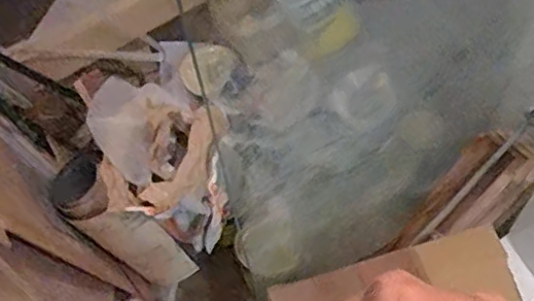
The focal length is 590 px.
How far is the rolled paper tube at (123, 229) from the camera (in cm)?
140.7
